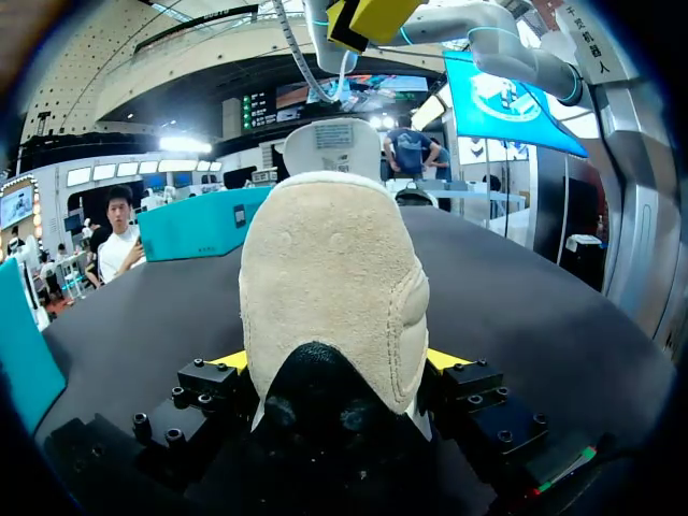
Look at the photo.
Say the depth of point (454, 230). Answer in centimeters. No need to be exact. 52 cm.
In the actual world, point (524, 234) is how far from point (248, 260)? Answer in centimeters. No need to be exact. The distance is about 207 cm.
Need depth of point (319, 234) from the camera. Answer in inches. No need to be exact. Its depth is about 3 in.
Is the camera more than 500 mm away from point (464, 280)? no
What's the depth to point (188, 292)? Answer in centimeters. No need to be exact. About 28 cm.
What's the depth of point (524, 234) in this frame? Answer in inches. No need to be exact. 56 in or so.
